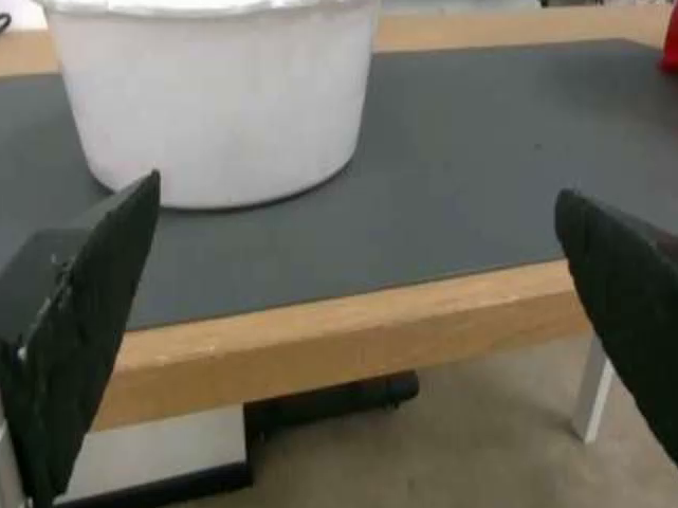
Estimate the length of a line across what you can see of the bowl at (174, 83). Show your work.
Physical size: about 18.8 cm
Edge pixels: (63, 83), (367, 83)
Apparent size = 367 - 63 = 304 px
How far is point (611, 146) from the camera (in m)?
0.410
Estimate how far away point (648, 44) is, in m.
0.699
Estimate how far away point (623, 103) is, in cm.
49.6
